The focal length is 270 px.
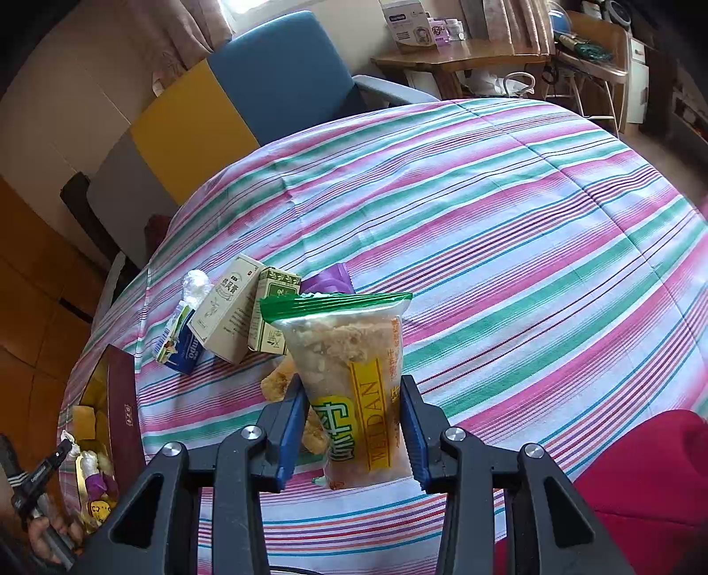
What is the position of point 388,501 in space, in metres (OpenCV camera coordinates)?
(0.025, 0.130, 0.150)

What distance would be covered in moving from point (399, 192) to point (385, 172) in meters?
0.052

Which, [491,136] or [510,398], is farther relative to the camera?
[491,136]

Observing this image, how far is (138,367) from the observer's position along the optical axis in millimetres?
340

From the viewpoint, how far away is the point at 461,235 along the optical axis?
236 mm

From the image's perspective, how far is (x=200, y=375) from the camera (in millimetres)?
272

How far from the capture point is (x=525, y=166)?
9.78 inches

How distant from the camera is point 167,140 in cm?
63.1

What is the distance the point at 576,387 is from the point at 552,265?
107 mm

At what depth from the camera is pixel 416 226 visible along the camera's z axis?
0.859 feet

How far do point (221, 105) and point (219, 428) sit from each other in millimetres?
905

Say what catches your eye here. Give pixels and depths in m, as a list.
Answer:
- striped worktop (531, 221): 0.213 m
- snack packet (350, 376): 0.102 m
- cartons (230, 310): 0.232 m

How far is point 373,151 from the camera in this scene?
1.172 ft

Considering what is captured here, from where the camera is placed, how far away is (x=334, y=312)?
103 millimetres

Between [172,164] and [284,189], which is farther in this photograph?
[172,164]

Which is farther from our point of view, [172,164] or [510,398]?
[172,164]

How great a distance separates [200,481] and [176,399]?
0.270 m

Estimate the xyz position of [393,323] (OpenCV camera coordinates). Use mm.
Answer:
(16, 5, 104)
